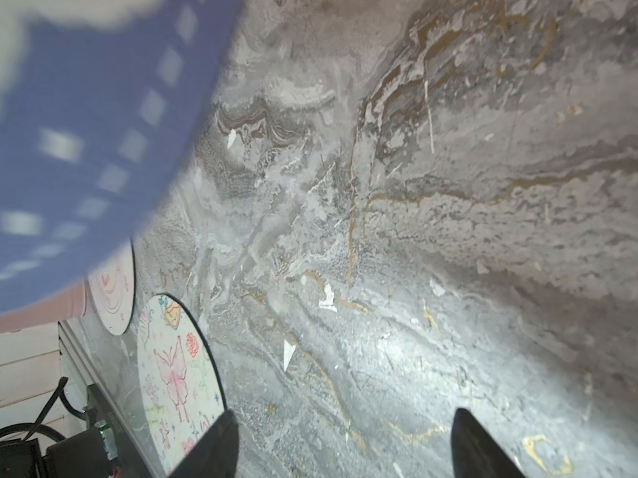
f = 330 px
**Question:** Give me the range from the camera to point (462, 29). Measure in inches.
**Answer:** 4.5 in

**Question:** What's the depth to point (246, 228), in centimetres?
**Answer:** 22.0 cm

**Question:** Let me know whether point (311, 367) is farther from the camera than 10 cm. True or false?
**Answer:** true

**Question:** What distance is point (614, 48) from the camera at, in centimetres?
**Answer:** 8.6 cm

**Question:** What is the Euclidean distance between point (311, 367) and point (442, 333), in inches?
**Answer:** 3.4 in

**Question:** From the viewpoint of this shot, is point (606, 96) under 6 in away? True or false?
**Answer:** true

